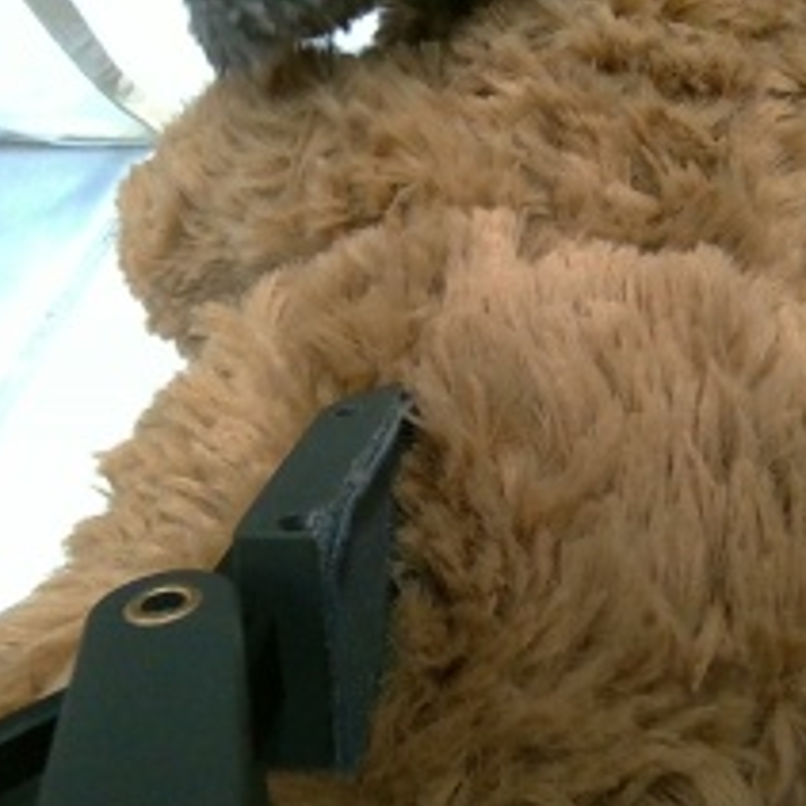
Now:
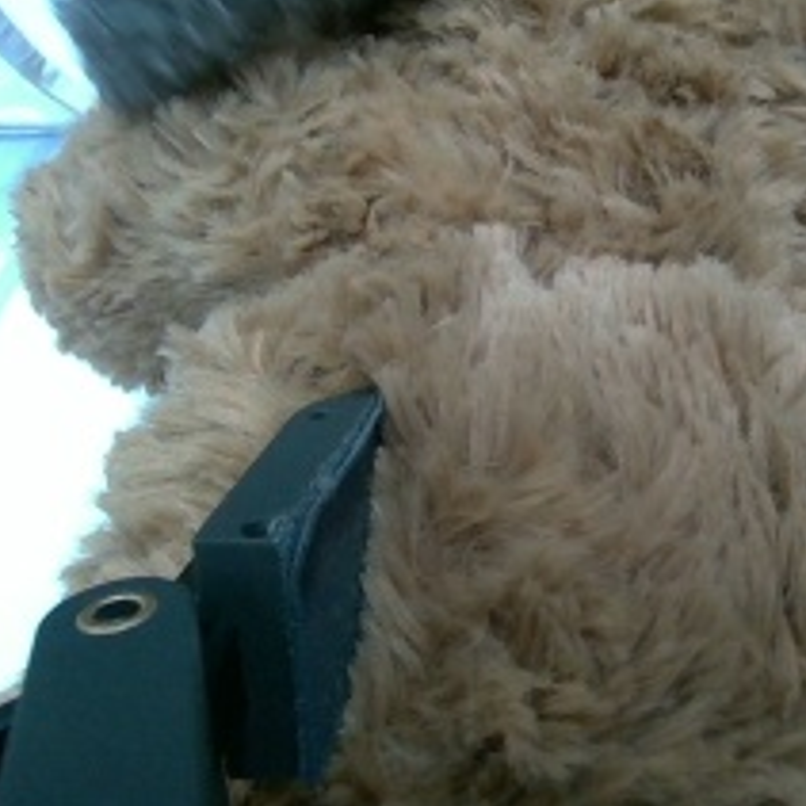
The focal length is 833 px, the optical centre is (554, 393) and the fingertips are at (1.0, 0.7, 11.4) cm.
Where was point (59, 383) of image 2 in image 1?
[122, 393]
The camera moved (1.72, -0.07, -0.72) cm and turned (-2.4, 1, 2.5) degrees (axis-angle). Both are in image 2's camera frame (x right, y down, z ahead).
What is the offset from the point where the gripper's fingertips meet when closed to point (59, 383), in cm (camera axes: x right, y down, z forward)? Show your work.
Same point in image 1: (122, 393)
Lens distortion: small
With the camera's turn undone = (122, 393) rotated by (2.4, -1, -2.5) degrees = (103, 377)
Parallax in x = 103 - 59 = 44 px
Pixels from centre = 103 - 554 = -451 px
Depth = (focal length × move right - pixels from centre × move ahead) / parallax = (833 × 1.72 - (-451) × (-0.72)) / 44 = (1432.76 - 324.72) / 44 = 1108.04 / 44 = 25.2 cm
Right of the camera = (x - centre x) × depth / focal length = (59 - 554) × 25.2 / 833 = -15.0 cm
Down from the camera = (y - centre y) × depth / focal length = (383 - 393) × 25.2 / 833 = -0.3 cm
Offset = (right, down, depth) - fingertips = (-15.0, -0.3, 25.2) - (1.0, 0.7, 11.4) = (-16.0, -1.0, 13.8) cm
Between the fingers? no
